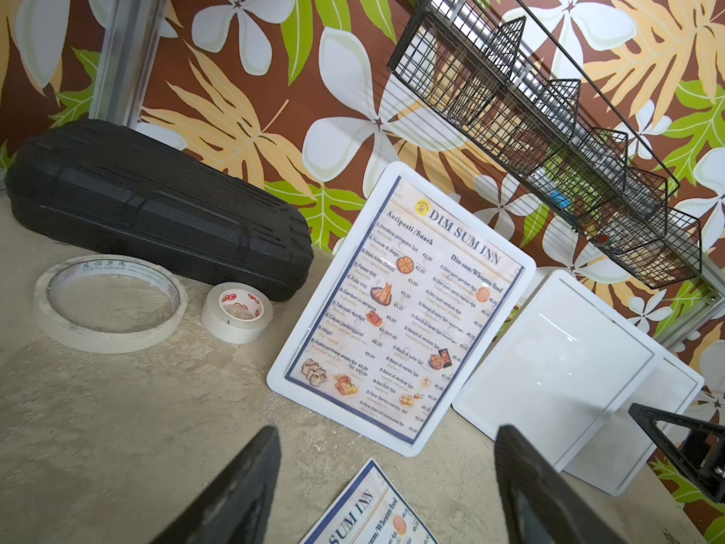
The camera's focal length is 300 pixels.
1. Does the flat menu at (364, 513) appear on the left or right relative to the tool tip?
left
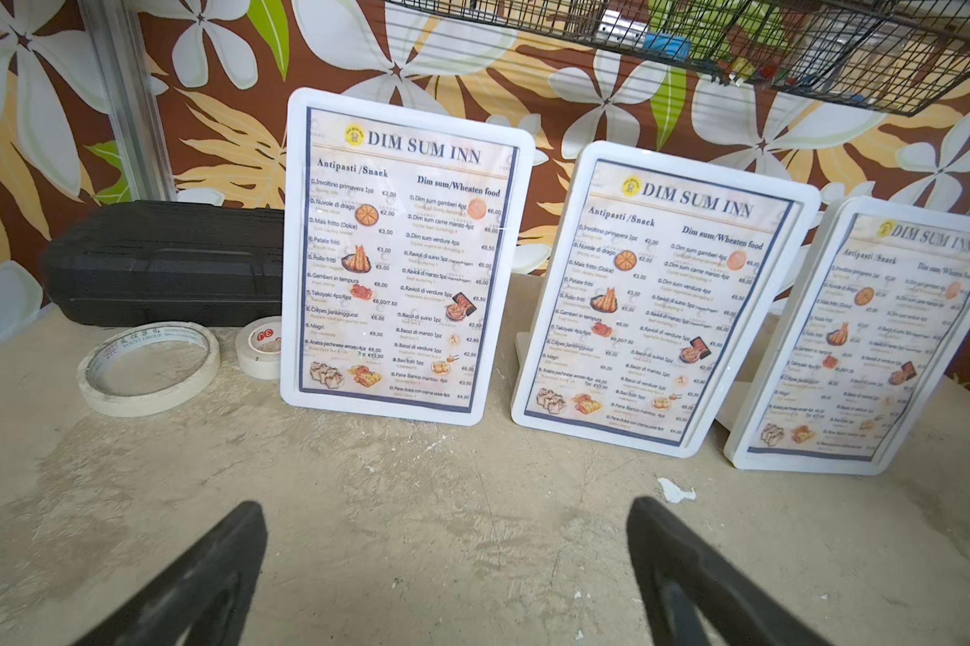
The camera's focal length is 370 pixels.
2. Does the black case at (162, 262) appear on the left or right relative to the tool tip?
left
